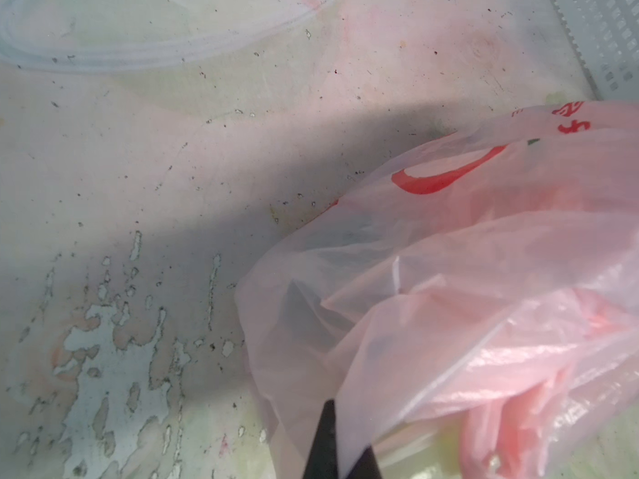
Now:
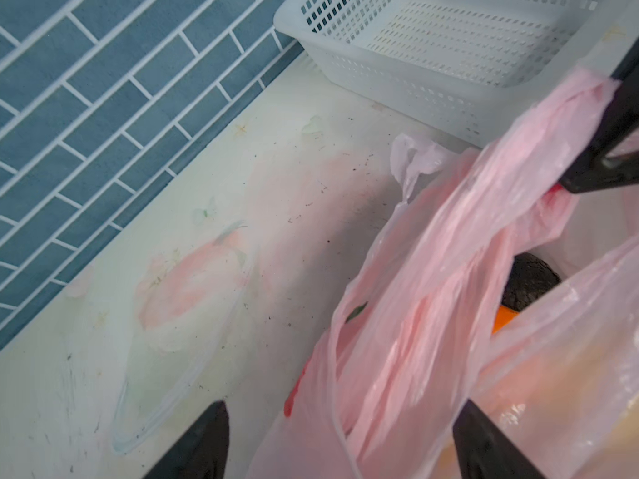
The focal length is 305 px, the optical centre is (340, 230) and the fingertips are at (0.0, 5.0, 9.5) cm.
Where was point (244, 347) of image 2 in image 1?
[288, 77]
